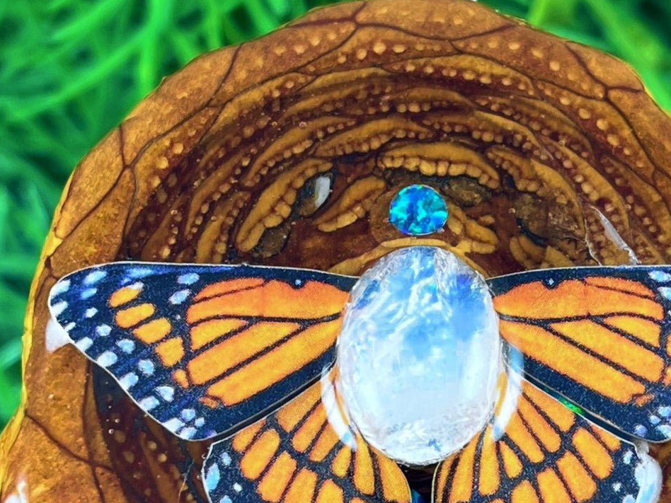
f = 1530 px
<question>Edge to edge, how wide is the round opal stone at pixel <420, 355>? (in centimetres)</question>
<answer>0.8 cm</answer>
